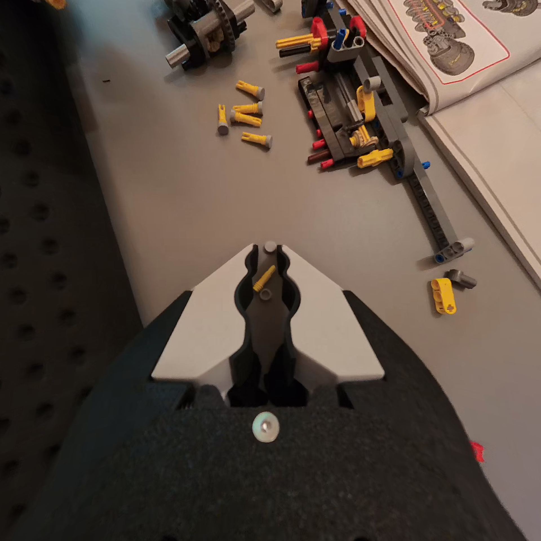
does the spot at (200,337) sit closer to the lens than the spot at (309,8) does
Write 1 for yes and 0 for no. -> 1
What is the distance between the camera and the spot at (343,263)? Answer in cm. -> 15.6 centimeters
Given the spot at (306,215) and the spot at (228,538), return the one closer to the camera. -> The spot at (228,538)
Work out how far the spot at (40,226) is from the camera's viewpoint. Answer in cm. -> 13.3 centimeters
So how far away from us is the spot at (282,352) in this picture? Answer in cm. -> 14.7 centimeters
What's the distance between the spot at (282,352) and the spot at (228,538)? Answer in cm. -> 11.2 centimeters
